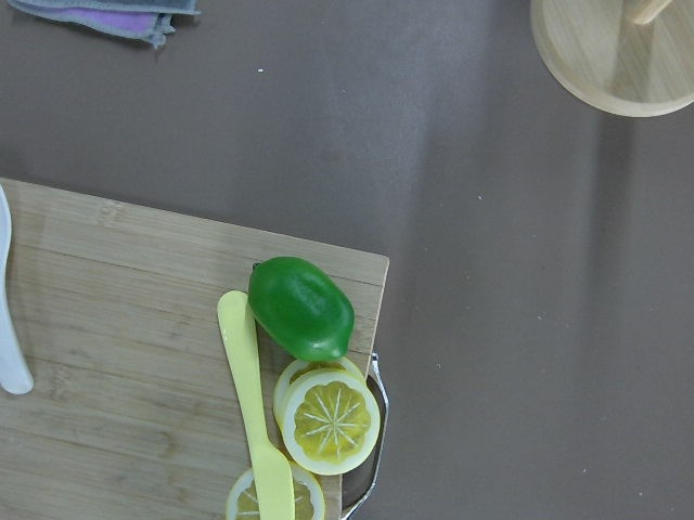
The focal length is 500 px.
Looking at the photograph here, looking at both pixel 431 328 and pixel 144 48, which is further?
pixel 144 48

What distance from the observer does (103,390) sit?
1.018 feet

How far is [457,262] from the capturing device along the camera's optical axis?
0.34m

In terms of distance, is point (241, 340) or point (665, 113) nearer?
point (241, 340)

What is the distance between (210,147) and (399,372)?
0.663 ft

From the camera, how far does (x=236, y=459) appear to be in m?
0.30

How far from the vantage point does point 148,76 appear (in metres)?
0.36

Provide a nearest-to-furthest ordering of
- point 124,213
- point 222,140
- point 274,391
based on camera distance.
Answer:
point 274,391, point 124,213, point 222,140

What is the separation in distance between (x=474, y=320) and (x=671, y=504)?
6.78 inches

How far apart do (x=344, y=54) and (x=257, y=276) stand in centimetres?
18.4

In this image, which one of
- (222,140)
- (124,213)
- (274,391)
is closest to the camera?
(274,391)

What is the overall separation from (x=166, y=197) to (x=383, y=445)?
221 mm

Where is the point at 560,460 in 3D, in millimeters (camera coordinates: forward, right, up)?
(325, 137, -132)

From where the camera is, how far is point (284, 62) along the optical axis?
363 mm

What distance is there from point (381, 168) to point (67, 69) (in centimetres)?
23.6

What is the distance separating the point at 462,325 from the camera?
1.106 ft

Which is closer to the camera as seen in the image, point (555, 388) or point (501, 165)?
point (555, 388)

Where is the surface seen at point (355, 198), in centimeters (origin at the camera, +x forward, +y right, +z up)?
(34.9, 0.5, 4.2)

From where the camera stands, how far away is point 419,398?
329 millimetres

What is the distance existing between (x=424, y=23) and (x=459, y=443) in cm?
29.8

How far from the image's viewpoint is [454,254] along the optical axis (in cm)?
34.4

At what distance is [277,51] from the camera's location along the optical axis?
36.5 cm

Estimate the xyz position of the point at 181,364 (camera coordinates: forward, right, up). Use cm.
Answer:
(31.4, -10.4, -6.6)
